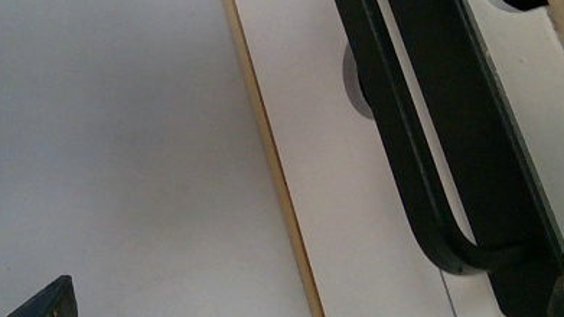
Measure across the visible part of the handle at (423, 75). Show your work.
Real size ≈ 4.1 cm
Edge pixels: (366, 98), (484, 52)
Apparent size = √((484 - 366)² + (98 - 52)²) = 127 px
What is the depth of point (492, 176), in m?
0.17
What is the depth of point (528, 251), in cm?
16.7
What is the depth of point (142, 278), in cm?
29.1
